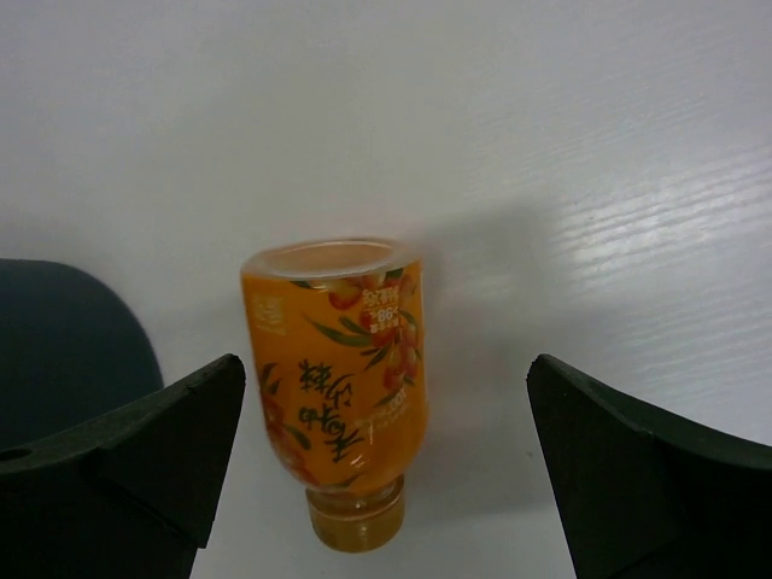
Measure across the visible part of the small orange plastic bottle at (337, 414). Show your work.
Physical span ≈ 12.1 cm
Edges: (330, 242), (343, 550)
Span in pixels = sqrt((343 - 330)^2 + (550 - 242)^2) = 308 px
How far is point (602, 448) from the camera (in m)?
0.099
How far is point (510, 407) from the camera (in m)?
0.197
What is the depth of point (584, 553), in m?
0.108
